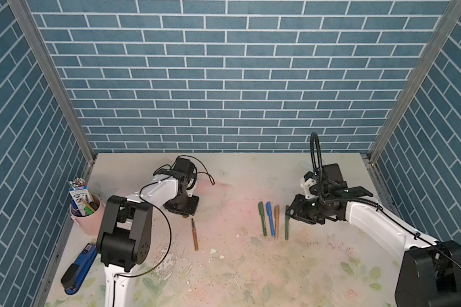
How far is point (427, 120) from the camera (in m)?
0.956
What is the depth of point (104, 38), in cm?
89.7
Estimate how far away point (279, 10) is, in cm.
83.7
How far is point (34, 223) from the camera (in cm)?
90.3
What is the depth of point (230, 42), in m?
0.906
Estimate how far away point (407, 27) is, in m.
0.878
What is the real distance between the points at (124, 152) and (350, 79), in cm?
91.7
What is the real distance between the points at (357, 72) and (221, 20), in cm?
48.4
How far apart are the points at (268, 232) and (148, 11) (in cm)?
76.6
